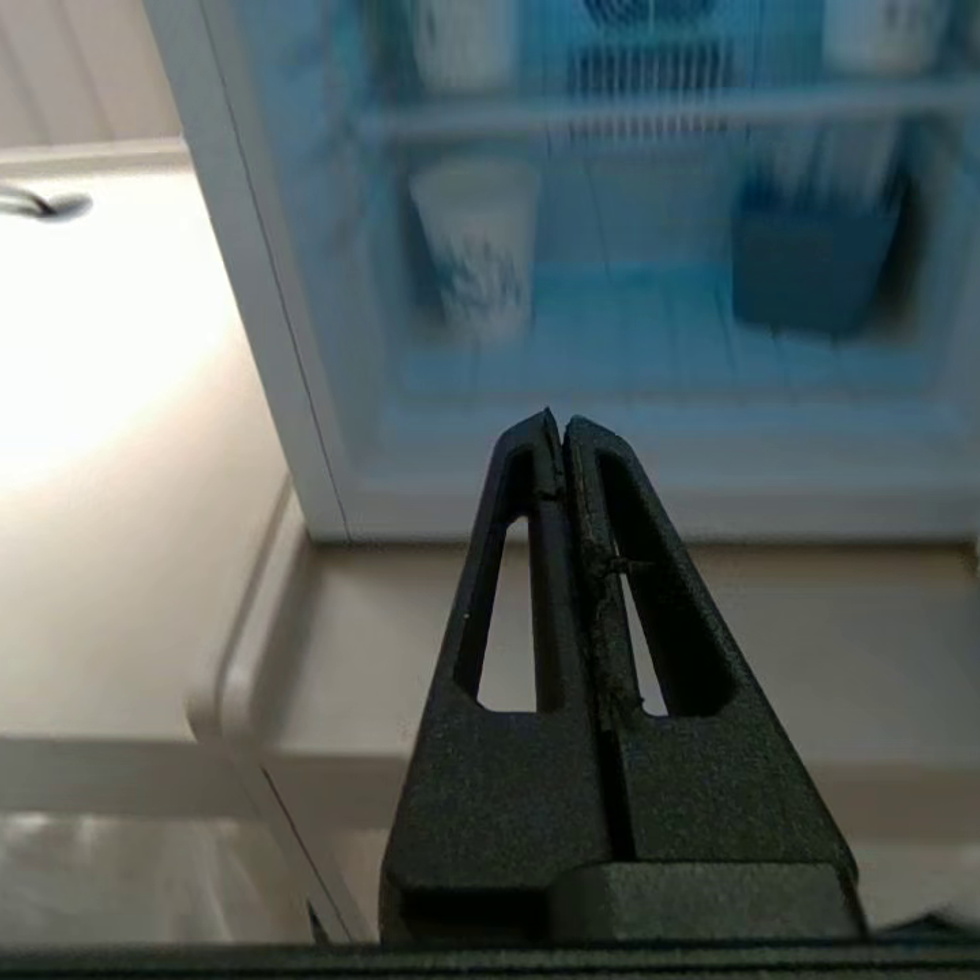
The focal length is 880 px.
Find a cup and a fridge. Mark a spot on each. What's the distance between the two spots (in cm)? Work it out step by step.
Cup: pixel (475, 192), depth ~ 48.7 cm
Fridge: pixel (935, 287), depth ~ 45.4 cm
Offset in the image plane ~ 24.6 cm
Depth offset = 48.7 - 45.4 = 3.3 cm
Straight-line distance = sqrt(offset in the image plane**2 + depth offset**2) = sqrt(24.6**2 + 3.3**2) = 24.8 cm
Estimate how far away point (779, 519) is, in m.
0.444
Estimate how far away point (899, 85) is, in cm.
41.0
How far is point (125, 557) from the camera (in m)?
0.507
